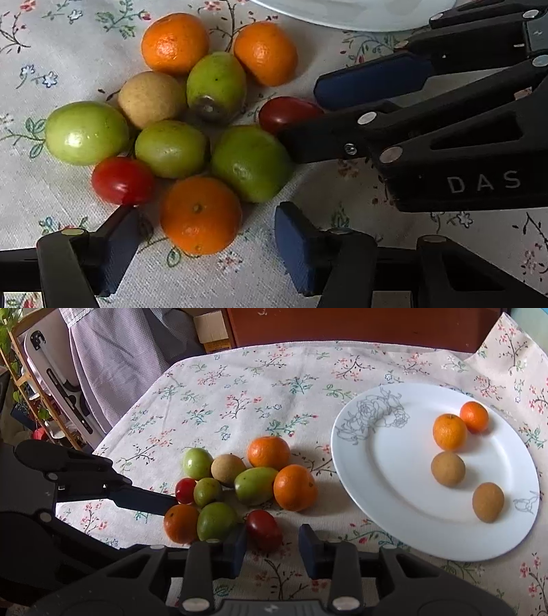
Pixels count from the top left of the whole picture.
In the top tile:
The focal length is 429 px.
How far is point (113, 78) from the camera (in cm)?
21.0
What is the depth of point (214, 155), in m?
0.17
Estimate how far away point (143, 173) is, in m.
0.16
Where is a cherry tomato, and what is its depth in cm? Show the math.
Location: (123, 181)
Endpoints: (93, 171), (156, 192)
Apparent span = sqrt((156 - 93)**2 + (192 - 171)**2) = 66 px
True span ~ 2.6 cm
Distance = focal length * true span / apparent span = 429 * 2.6 / 66 = 16.9 cm
